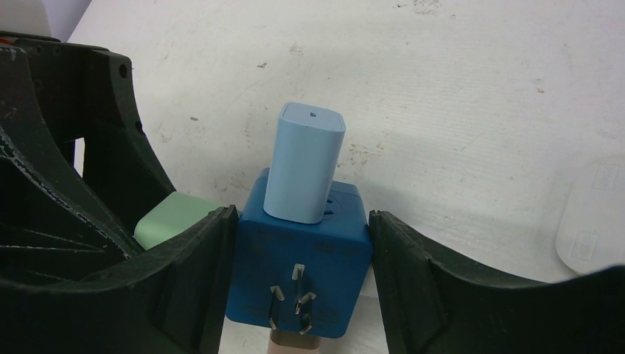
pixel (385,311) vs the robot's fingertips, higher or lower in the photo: lower
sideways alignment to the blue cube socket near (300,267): 0.1 centimetres to the left
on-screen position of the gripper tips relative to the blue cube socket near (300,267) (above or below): above
